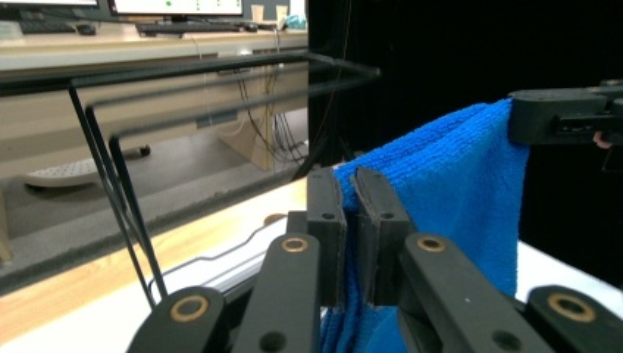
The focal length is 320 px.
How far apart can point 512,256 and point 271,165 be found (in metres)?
1.727

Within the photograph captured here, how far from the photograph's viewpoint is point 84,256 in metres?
1.227

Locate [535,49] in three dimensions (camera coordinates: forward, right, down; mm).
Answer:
(1002, 709, -404)

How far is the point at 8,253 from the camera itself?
1186 millimetres

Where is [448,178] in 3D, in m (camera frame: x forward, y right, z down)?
(0.138, 0.059, 0.001)

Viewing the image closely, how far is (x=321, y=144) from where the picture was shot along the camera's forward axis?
1.577 metres

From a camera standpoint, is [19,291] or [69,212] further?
[69,212]

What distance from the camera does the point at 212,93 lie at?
1454 millimetres

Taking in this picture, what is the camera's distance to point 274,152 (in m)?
1.871

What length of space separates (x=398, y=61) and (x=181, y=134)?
103.8 centimetres

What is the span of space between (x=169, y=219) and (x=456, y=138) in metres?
1.491

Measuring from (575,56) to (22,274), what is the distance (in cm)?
196.7

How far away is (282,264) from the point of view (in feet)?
0.210

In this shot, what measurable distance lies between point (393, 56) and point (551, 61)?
60.8 centimetres

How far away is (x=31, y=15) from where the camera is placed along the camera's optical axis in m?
1.313

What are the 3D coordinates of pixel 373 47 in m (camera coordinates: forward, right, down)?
(1.425, 0.278, -0.577)

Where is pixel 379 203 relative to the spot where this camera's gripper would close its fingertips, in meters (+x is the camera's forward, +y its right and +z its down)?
(-0.031, 0.008, 0.000)

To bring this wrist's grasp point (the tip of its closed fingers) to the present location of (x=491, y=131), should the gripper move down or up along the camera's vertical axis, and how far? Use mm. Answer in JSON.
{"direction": "up", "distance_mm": 30}

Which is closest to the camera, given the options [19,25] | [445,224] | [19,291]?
[445,224]

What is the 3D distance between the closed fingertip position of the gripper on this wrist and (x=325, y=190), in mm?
22

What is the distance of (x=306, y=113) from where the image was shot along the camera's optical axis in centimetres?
194.9

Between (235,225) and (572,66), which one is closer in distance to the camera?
(235,225)

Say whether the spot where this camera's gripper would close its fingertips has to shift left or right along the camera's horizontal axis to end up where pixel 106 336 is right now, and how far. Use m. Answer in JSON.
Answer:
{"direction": "left", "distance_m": 0.225}

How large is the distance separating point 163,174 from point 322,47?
1.097m

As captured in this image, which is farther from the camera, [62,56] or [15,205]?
[15,205]

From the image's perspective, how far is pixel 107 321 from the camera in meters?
0.345

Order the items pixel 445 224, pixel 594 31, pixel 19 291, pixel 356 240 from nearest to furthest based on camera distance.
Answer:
pixel 356 240, pixel 445 224, pixel 19 291, pixel 594 31
